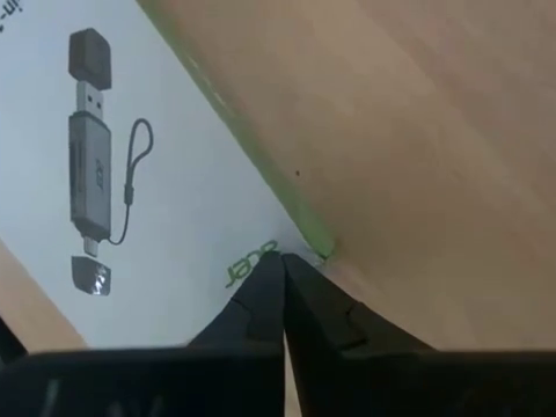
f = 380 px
(1) What depth would a depth sensor at the camera report for the spot at pixel (x=284, y=241) in cm? Leave out the unit.
Solution: 9.6
(2) Judge whether the spot at pixel (x=75, y=291) lies more than 20cm away from the camera. (Y/N)
Solution: N.
(3) Given 9.8cm, is the spot at pixel (x=263, y=317) nearer the camera than that? (Y/N)
Solution: Y.
(4) Can you tell if the spot at pixel (x=305, y=63) is closer to the camera than the spot at pixel (x=159, y=338)? (Y/N)
Solution: Y.
(5) So how far away from us is the spot at pixel (x=535, y=272) in this picture in cm? Leave out the unit.
Solution: 8.3
(6) What's the camera depth reading for the spot at pixel (x=483, y=124) in cm? Leave out the unit.
Solution: 8.0
(7) How much distance lies between the spot at pixel (x=159, y=338) and the spot at pixel (x=284, y=241), point to point in cm? Leave out the unit.
Solution: 5.1
